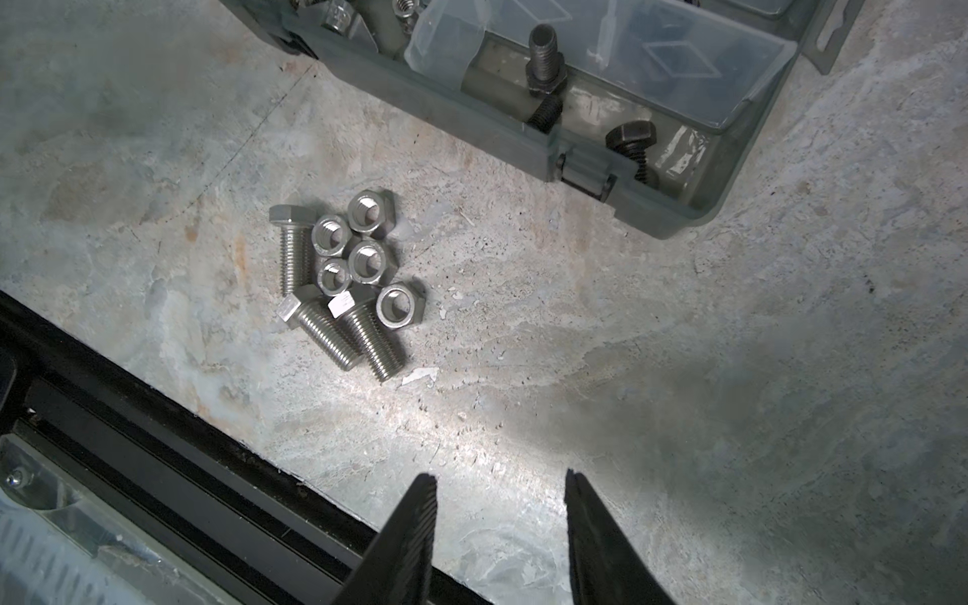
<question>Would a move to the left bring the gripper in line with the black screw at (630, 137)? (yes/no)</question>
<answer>no</answer>
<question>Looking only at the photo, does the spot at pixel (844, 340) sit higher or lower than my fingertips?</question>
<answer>higher</answer>
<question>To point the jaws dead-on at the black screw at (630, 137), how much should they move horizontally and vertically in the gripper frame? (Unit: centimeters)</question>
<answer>6.7 to the right, 7.8 up</answer>
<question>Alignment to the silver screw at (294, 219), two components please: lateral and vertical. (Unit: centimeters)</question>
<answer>11.3 to the left, 3.7 up</answer>
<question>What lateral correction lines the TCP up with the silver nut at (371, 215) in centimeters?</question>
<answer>7.3 to the left</answer>
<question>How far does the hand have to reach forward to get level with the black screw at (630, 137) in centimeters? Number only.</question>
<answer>11.7</answer>
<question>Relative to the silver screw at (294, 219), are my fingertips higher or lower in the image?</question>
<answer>lower</answer>
